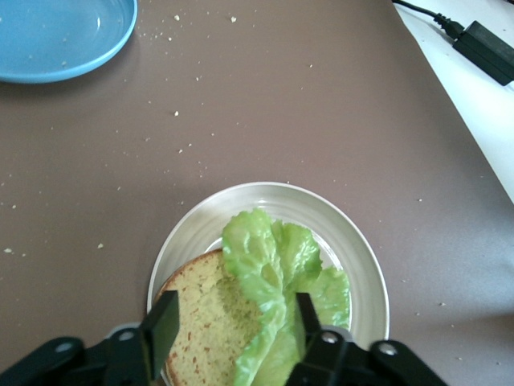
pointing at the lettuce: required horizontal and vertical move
0.021 m right, 0.003 m up
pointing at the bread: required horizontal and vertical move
0.016 m left, 0.039 m down
